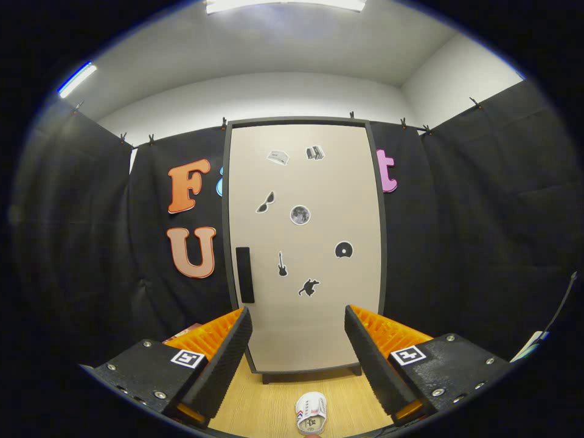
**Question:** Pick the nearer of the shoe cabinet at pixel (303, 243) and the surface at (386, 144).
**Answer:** the shoe cabinet at pixel (303, 243)

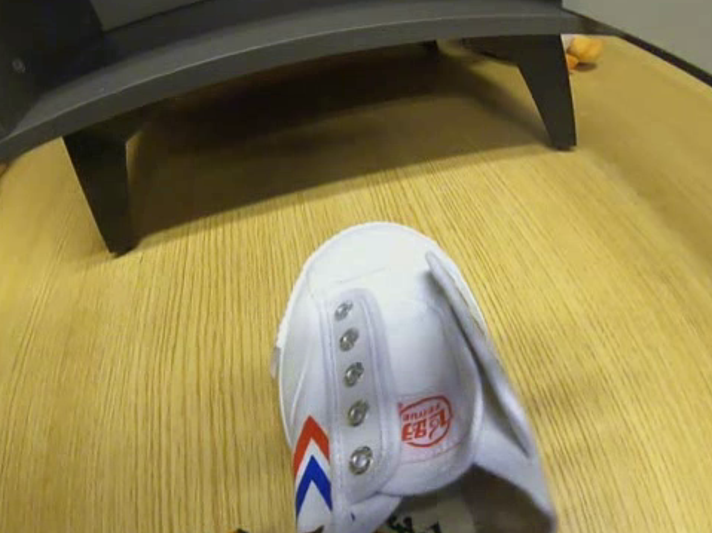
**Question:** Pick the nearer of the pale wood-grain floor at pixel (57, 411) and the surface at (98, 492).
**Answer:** the surface at (98, 492)

